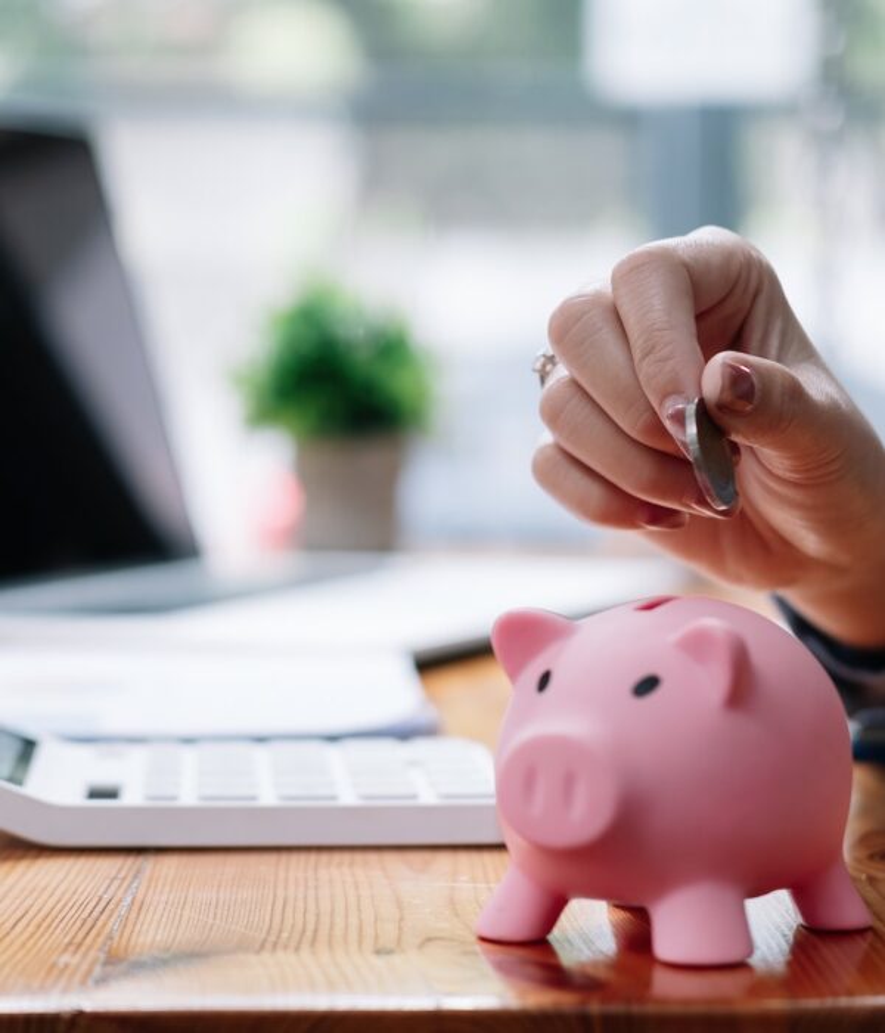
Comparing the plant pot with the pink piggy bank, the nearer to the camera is the pink piggy bank.
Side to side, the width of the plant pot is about 64 mm.
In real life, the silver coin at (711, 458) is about 27 mm long.
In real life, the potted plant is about 150 mm long.
